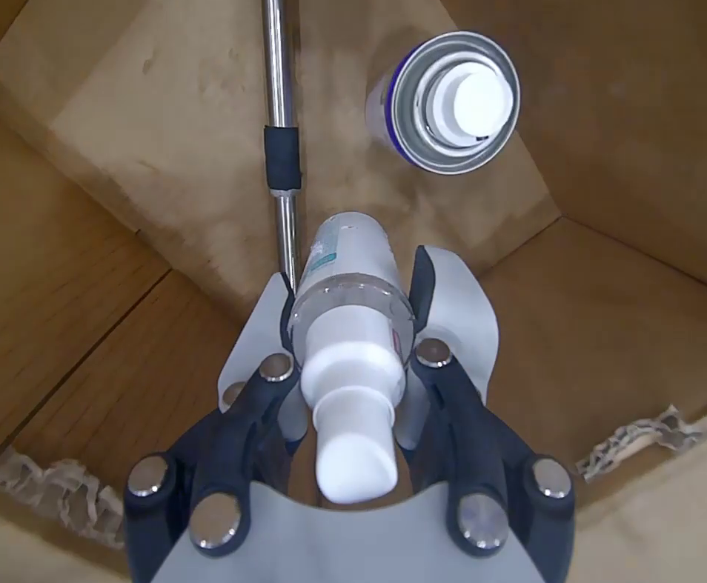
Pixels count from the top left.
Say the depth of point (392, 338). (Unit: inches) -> 3.5 inches
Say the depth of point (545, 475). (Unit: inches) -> 2.6 inches
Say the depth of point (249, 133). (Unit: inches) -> 7.8 inches
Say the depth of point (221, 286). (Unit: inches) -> 9.7 inches
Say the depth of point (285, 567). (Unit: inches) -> 2.2 inches
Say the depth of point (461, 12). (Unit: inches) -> 6.2 inches
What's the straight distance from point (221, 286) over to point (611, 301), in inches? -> 9.0 inches
